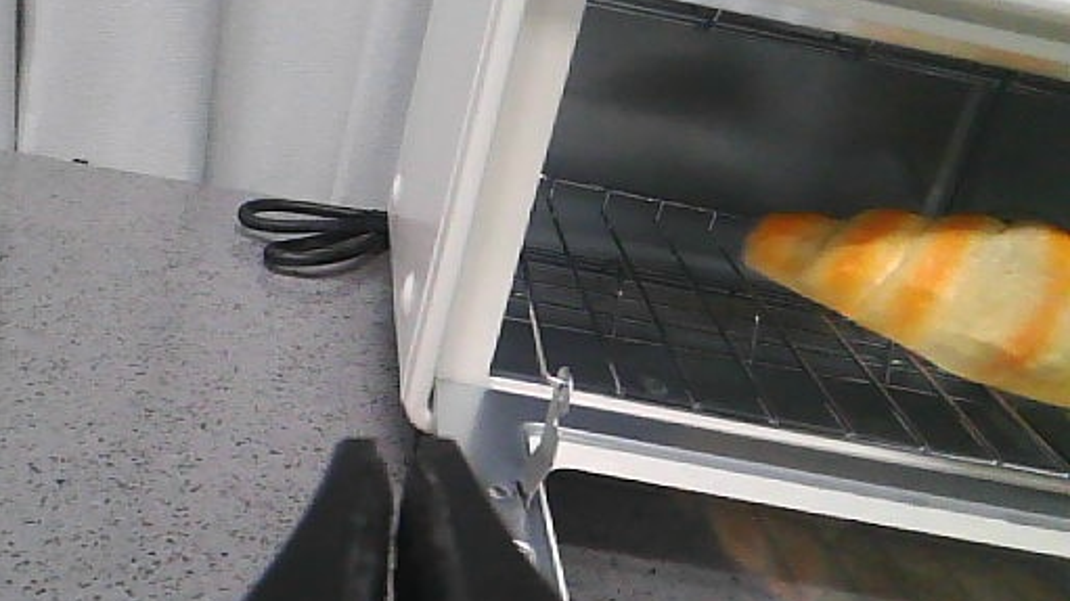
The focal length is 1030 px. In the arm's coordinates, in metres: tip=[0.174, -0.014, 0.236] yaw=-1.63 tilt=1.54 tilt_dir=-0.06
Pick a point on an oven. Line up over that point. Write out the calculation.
Oven: pixel (654, 74)
Where the gripper would land: below the picture
Error right in the picture ≈ 0.138 m
Error up in the picture ≈ 0.410 m
Picture right, in the arm's axes = (cos(yaw), sin(yaw)) = (cos(-1.63), sin(-1.63)) = (-0.059, -0.998)
Picture up, in the arm's axes = (-sin(yaw), cos(yaw)) = (0.998, -0.059)
Move = error right * picture right + error up * picture up = 0.138 * (-0.059, -0.998) + 0.410 * (0.998, -0.059) = (0.401, -0.162) m
Target = tip + move = (0.174, -0.014) + (0.401, -0.162) = (0.575, -0.176) m
Distance to move = sqrt(0.401^2 + (-0.162)^2) = 0.432 m
Lined up before the move (within 0.02 m)? 0.432 >= 0.02, so no
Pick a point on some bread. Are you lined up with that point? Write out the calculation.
Bread: pixel (970, 292)
Where the gripper would land: below the picture
Error right in the picture ≈ 0.195 m
Error up in the picture ≈ 0.207 m
Picture right, in the arm's axes = (cos(yaw), sin(yaw)) = (cos(-1.63), sin(-1.63)) = (-0.059, -0.998)
Picture up, in the arm's axes = (-sin(yaw), cos(yaw)) = (0.998, -0.059)
Move = error right * picture right + error up * picture up = 0.195 * (-0.059, -0.998) + 0.207 * (0.998, -0.059) = (0.195, -0.207) m
Target = tip + move = (0.174, -0.014) + (0.195, -0.207) = (0.369, -0.221) m
Distance to move = sqrt(0.195^2 + (-0.207)^2) = 0.284 m
Lined up (within 0.02 m)? 0.284 >= 0.02, so no
